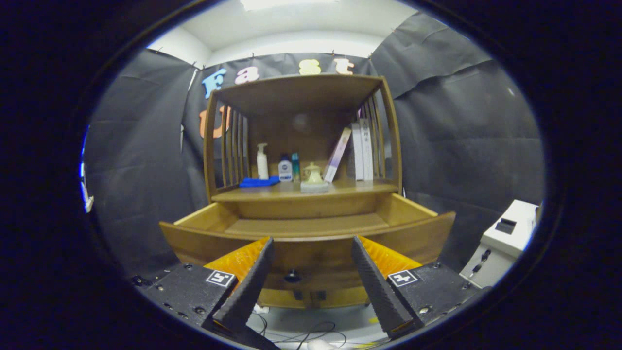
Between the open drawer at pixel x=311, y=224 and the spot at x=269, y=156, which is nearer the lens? open drawer at pixel x=311, y=224
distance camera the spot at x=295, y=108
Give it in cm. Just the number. 63.3
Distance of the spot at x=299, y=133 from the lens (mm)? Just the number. 718
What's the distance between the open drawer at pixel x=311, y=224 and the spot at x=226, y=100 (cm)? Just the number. 57.5
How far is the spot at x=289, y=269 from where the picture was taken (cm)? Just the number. 15.6
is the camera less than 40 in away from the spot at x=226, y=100 Yes.
